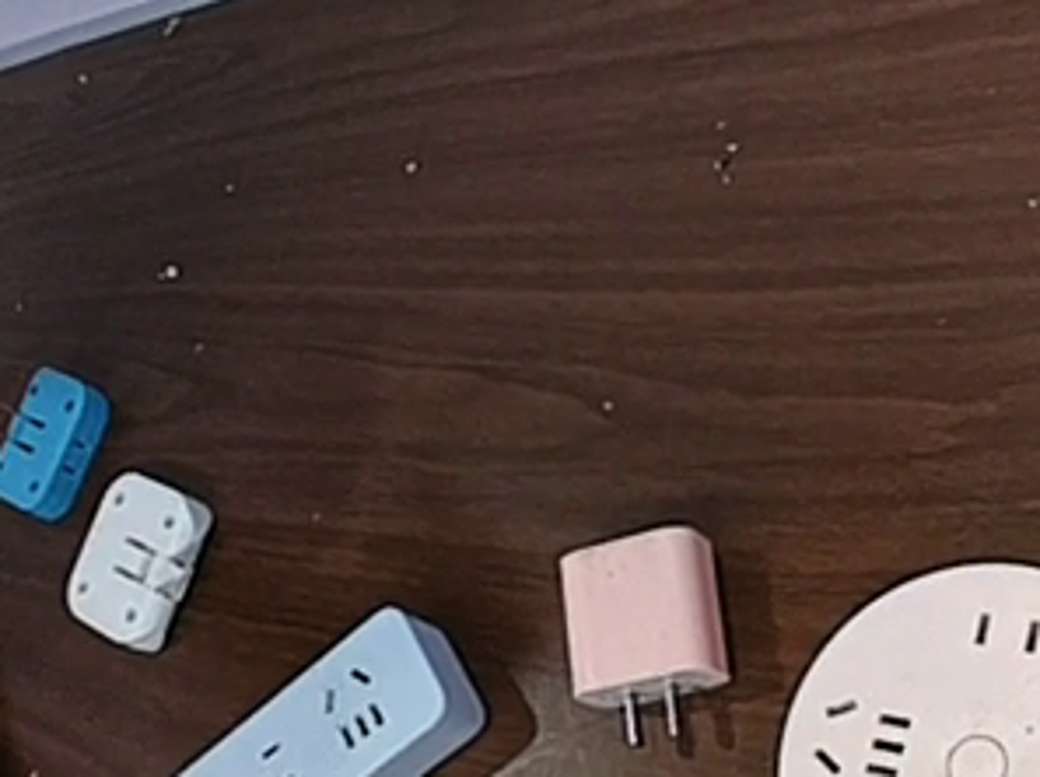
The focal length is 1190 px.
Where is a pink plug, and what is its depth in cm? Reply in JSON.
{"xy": [642, 617], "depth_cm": 32.0}
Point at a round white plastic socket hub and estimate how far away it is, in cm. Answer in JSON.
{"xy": [985, 761], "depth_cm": 26.0}
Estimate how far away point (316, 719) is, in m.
0.349
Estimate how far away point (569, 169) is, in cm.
44.2
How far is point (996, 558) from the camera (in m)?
0.309
